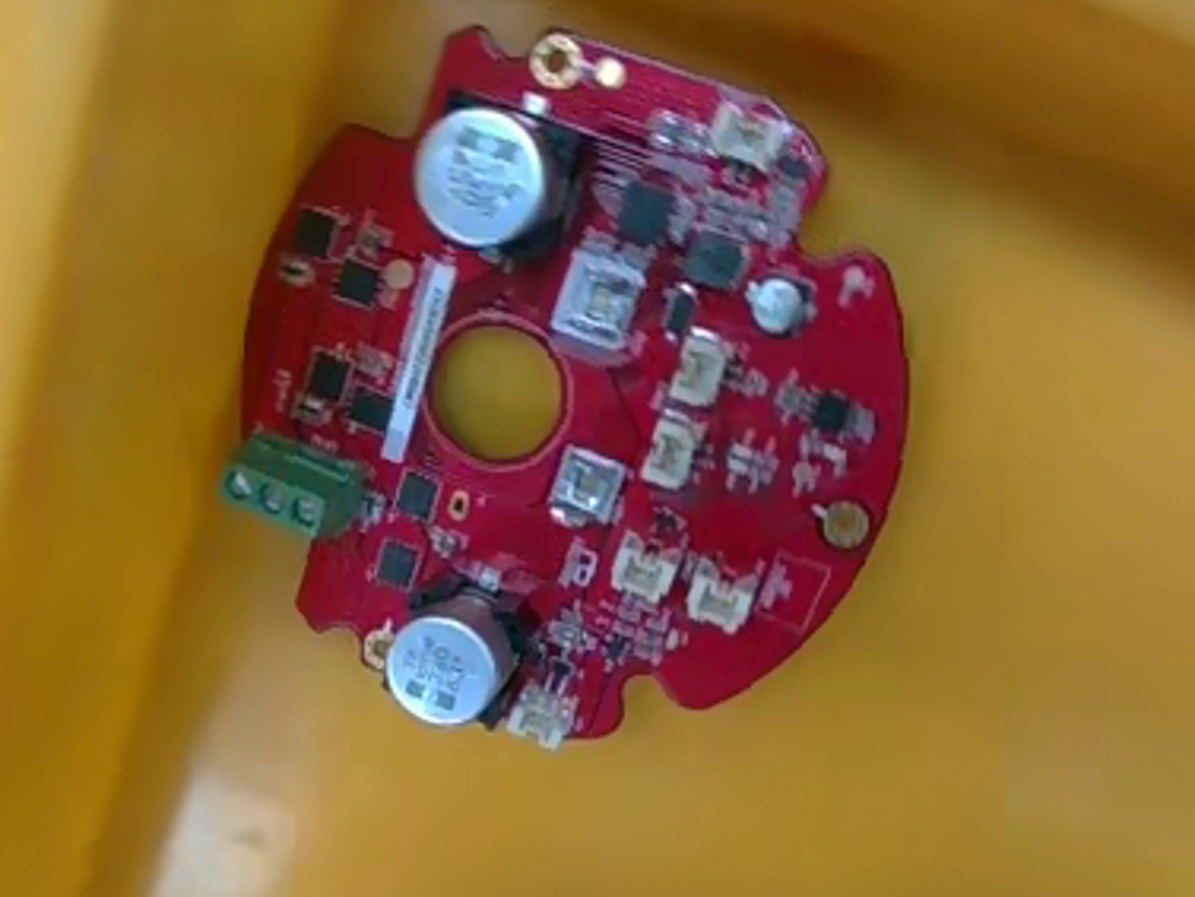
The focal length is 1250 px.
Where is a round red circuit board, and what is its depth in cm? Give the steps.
Pixel: (584, 391)
Edges: (472, 714), (676, 70)
Size in pixels = √((676 - 472)² + (714 - 70)²) = 676 px
Real size ≈ 8.5 cm
Depth = focal length · real size / size in pixels = 1250 · 8.5 / 676 = 15.7 cm
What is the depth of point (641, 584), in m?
0.167
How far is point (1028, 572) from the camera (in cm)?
18.1
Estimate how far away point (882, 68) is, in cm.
15.5
